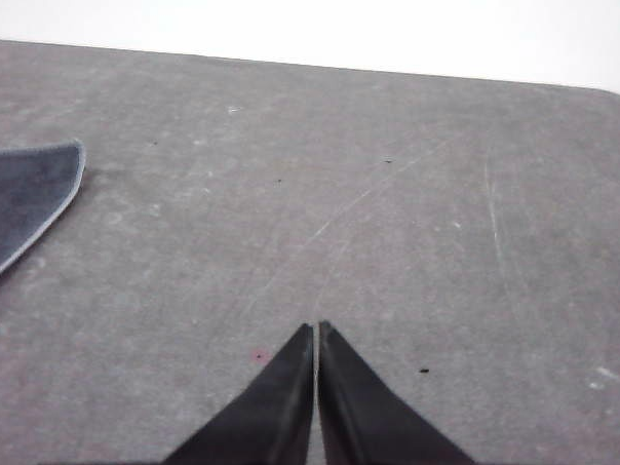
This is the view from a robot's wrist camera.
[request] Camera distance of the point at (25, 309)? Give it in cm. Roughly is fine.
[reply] 27 centimeters
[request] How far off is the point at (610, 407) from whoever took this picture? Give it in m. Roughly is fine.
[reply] 0.24 meters
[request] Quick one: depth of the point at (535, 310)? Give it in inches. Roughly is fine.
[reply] 12 inches
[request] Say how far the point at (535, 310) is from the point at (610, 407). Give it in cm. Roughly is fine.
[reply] 7 centimeters
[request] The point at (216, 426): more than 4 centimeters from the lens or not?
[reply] yes
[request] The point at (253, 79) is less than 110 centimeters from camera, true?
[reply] yes
